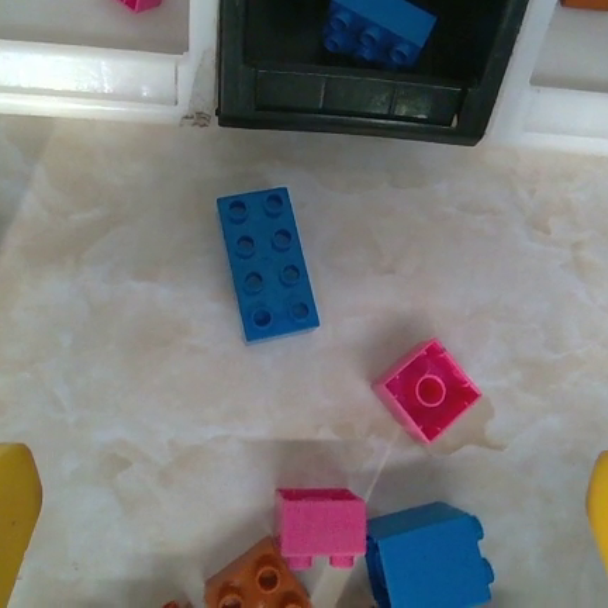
With the long blue brick located at x=269, y=263 as the reference, is the black plastic bin located at x=361, y=114 to its left or right in the image?
Right
Is the gripper's fingertip position past the black plastic bin located at x=361, y=114 after moving 0.07 meters forward? True or false?
False
To land on the black plastic bin located at x=361, y=114, should the long blue brick located at x=269, y=263 move up or down on screen?
Up
Would a 0.06 meters advance of the gripper push its fingertips past the spot where they're even with the long blue brick located at x=269, y=263? True or false?
False
